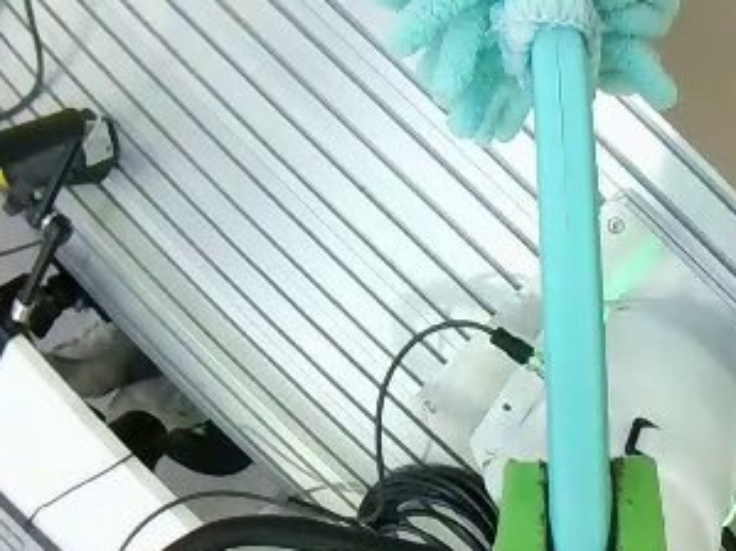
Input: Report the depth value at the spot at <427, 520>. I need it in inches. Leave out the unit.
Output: 27.7
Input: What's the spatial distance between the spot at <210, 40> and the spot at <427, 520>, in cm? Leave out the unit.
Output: 41.1
